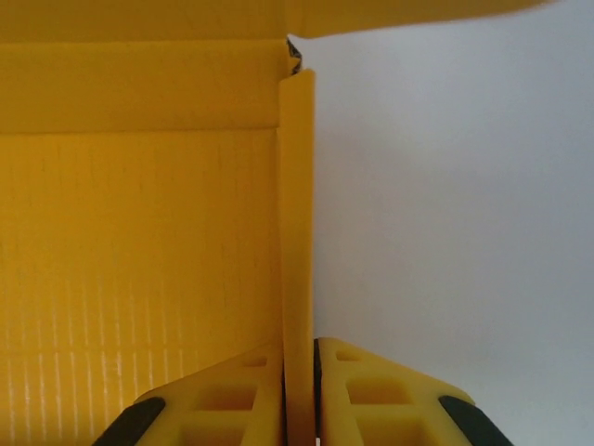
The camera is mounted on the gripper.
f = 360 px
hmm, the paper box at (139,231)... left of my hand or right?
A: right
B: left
B: left

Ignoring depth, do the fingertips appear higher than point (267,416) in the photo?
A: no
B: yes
B: yes

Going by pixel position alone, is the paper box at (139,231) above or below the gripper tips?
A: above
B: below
A: above

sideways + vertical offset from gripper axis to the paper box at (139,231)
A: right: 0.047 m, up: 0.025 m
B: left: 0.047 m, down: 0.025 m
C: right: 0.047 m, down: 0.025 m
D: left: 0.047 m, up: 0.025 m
D: left: 0.047 m, up: 0.025 m

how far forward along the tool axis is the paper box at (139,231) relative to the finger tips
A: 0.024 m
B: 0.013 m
A: 0.024 m

